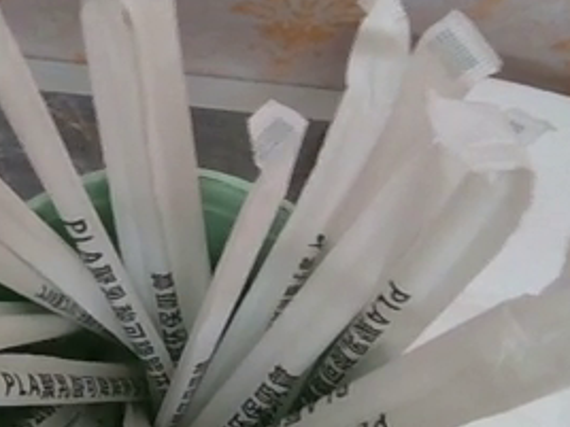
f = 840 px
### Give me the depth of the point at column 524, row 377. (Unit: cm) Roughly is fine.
15

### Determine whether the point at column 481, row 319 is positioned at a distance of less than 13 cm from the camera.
no

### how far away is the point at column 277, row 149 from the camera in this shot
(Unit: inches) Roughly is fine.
6

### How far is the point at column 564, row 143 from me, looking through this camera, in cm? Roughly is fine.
35

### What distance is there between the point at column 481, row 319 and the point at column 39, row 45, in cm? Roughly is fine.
27

